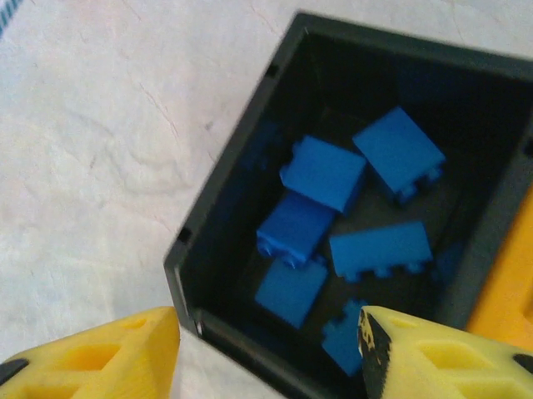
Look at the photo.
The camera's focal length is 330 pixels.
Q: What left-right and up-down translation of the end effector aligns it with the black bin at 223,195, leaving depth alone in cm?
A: left by 2.1 / up by 0.5
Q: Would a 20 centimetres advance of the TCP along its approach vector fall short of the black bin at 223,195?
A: No
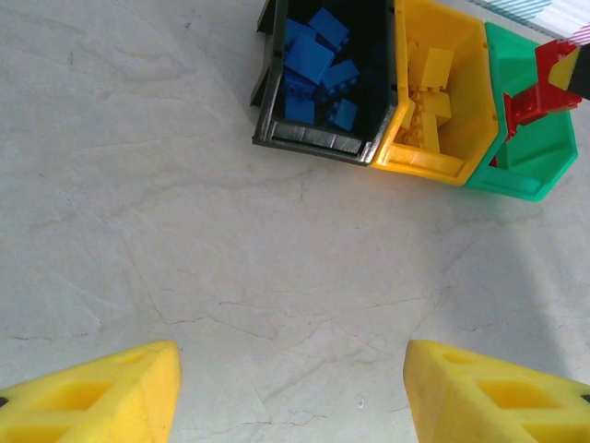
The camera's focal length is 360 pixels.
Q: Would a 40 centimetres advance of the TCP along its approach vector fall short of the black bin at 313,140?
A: No
